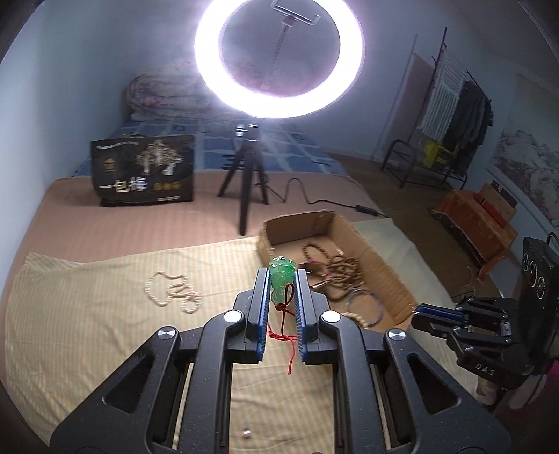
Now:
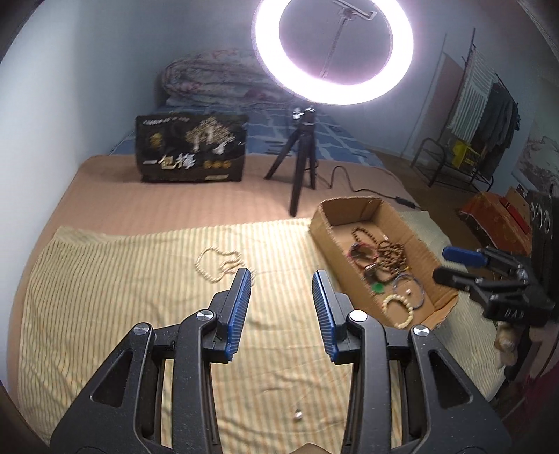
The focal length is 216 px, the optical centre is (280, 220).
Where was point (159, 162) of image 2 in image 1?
[114, 186]
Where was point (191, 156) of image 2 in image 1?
[142, 179]
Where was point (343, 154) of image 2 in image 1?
[304, 164]
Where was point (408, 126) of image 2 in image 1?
[377, 129]
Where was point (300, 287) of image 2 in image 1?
hidden
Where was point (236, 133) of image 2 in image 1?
[184, 153]
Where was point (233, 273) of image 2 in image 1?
[180, 297]
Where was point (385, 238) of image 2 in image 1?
[339, 251]
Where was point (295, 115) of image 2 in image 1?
[239, 132]
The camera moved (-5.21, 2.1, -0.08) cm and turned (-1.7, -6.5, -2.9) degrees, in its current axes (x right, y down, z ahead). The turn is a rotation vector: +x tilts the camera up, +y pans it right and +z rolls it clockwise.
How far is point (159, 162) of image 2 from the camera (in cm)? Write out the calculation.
Match in image 1: (114, 186)
Lens distortion: too large to triangulate
Estimated depth ≈ 37.7 cm
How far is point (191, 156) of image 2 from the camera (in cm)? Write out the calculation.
Match in image 1: (142, 179)
Lens distortion: too large to triangulate
Estimated depth ≈ 39.5 cm
